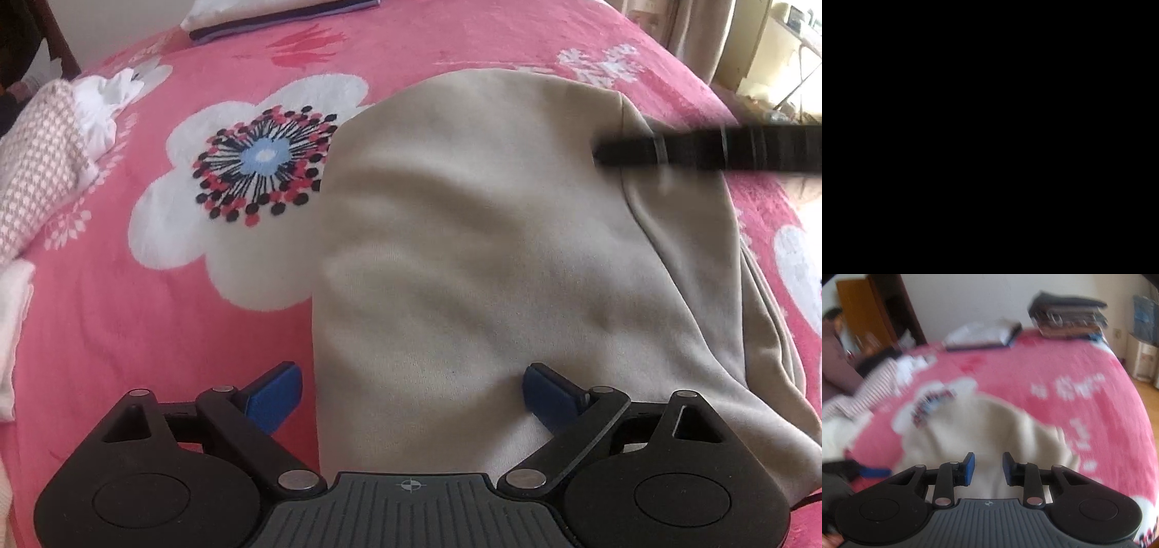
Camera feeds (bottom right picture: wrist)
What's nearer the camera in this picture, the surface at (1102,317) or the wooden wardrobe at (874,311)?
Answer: The surface at (1102,317)
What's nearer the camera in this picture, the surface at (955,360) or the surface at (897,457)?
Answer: The surface at (897,457)
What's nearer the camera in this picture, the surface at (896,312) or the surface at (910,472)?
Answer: The surface at (910,472)
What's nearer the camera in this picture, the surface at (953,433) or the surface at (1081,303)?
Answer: The surface at (953,433)
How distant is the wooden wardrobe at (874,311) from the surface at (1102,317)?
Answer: Approx. 266.6 centimetres
